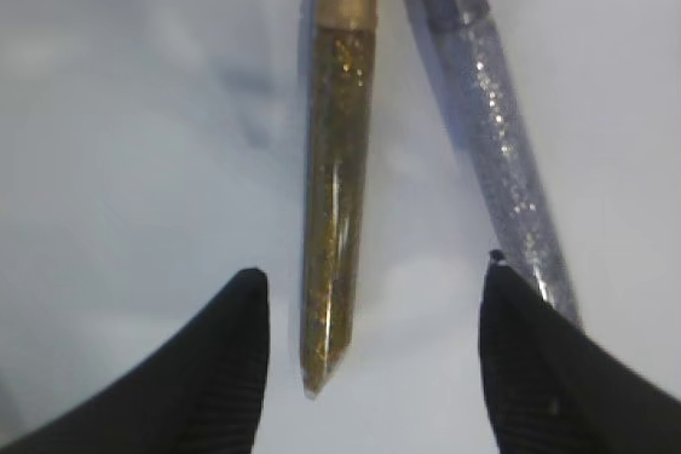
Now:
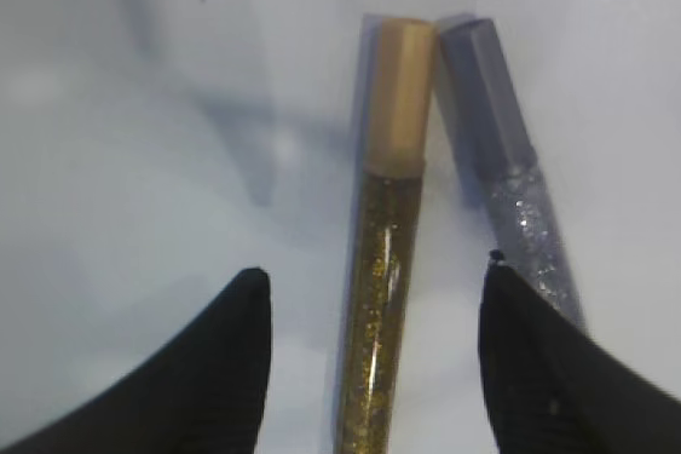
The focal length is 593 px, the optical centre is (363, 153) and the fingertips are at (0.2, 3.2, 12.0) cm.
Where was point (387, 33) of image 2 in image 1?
out of view
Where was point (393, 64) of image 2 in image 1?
out of view
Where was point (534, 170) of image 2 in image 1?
[486, 19]
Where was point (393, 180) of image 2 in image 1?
[344, 33]
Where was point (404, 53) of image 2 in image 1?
out of view
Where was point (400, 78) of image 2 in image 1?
out of view
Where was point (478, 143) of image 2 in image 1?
out of view
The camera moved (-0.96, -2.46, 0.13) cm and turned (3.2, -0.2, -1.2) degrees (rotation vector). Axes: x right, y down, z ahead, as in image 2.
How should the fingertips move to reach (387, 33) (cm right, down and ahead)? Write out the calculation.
Same point in image 1: out of view, so can't triangulate
Estimated depth ≈ 12.0 cm
Right of the camera = (x - centre x) × depth / focal length = (387 - 363) × 12.0 / 593 = 0.5 cm
Down from the camera = (y - centre y) × depth / focal length = (33 - 153) × 12.0 / 593 = -2.4 cm
From the fingertips = (right, down, depth) - fingertips = (0.5, -2.4, 12.0) - (0.2, 3.2, 12.0) = (0.3, -5.6, 0.0) cm
Is that point where the fingertips would close? no
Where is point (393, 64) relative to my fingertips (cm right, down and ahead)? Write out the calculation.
Same point in image 1: out of view, so can't triangulate
Estimated depth ≈ 12.1 cm
Right of the camera = (x - centre x) × depth / focal length = (393 - 363) × 12.1 / 593 = 0.6 cm
Down from the camera = (y - centre y) × depth / focal length = (64 - 153) × 12.1 / 593 = -1.8 cm
From the fingertips = (right, down, depth) - fingertips = (0.6, -1.8, 12.1) - (0.2, 3.2, 12.0) = (0.4, -5.0, 0.1) cm
Is that point where the fingertips would close? no
